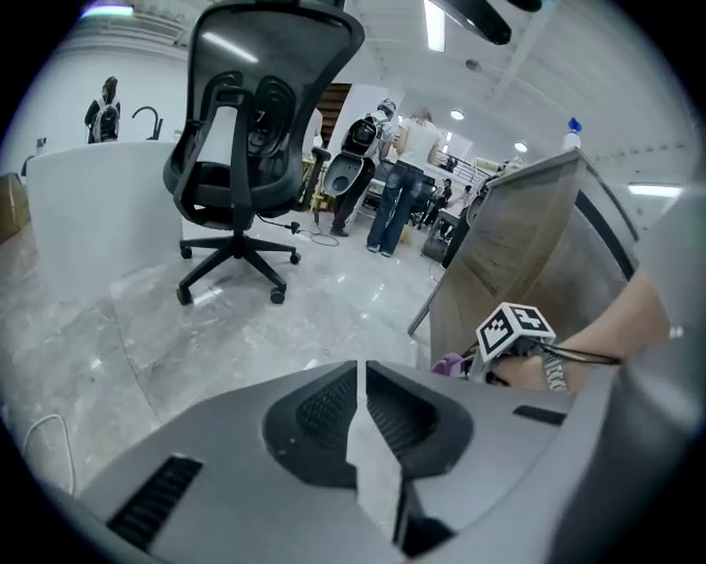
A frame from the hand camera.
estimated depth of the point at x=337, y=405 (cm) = 8.2
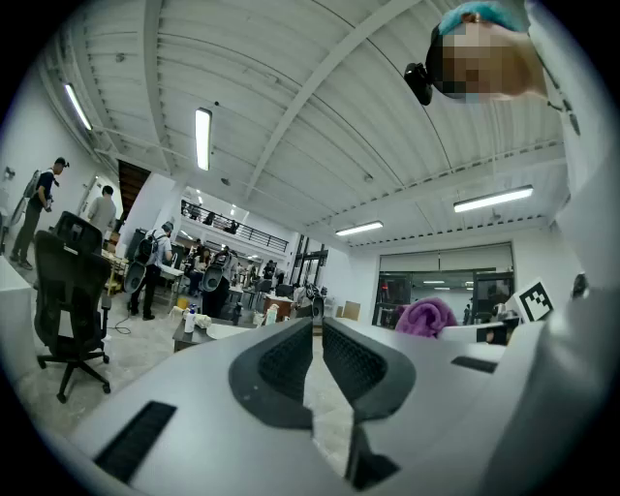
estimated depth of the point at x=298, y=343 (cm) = 8.7
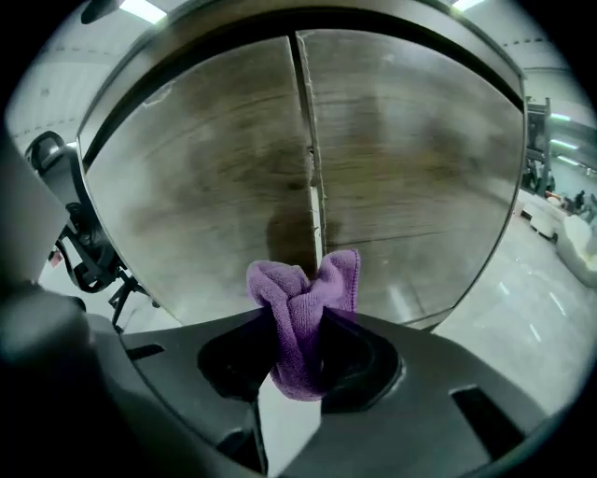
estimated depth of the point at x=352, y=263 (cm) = 10.4
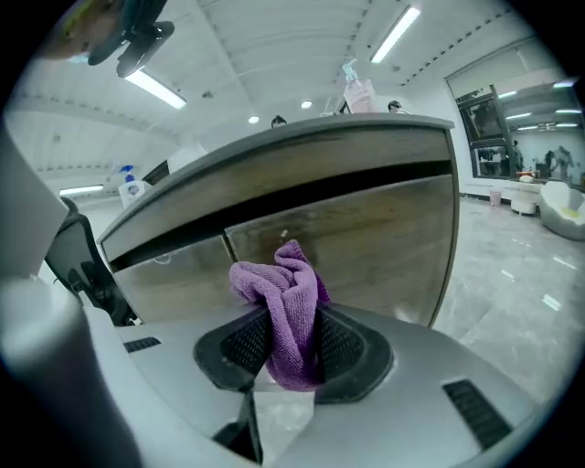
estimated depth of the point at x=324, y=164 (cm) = 14.1
